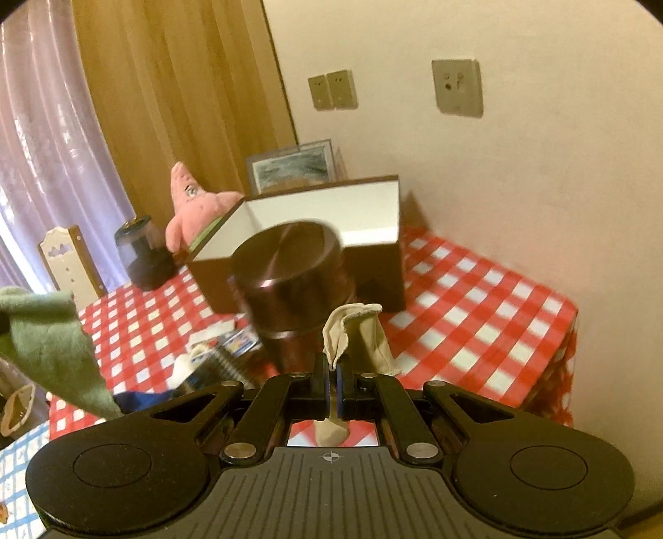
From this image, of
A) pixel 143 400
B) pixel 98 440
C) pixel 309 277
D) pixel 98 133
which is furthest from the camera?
pixel 98 133

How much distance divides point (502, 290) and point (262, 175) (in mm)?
592

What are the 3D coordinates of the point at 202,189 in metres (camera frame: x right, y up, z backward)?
(-0.317, 0.247, -0.705)

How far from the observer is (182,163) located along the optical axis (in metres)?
0.665

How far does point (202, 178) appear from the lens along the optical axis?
2.413 feet

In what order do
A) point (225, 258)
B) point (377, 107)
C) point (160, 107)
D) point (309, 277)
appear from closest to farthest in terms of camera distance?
point (309, 277) → point (225, 258) → point (377, 107) → point (160, 107)

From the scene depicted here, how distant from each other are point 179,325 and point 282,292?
0.389 metres

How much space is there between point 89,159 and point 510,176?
1627 millimetres

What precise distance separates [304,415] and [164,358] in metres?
0.475

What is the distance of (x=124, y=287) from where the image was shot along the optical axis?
702mm

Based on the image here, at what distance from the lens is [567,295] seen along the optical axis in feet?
1.231

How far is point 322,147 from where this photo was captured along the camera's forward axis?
0.682 m

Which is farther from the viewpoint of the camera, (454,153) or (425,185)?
(425,185)

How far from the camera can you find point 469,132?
15.63 inches

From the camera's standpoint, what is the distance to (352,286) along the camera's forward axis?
11.23 inches

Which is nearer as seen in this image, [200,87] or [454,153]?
[454,153]

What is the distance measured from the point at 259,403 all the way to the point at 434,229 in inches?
22.45

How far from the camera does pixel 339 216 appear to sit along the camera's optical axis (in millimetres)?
623

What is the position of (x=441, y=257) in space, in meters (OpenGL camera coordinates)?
(0.197, 0.053, -0.517)

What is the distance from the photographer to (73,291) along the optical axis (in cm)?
96.8

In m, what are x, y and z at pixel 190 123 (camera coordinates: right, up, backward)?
(-0.349, 0.415, -0.649)

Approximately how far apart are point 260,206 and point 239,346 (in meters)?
0.357

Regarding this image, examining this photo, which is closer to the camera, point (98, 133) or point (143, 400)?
point (143, 400)
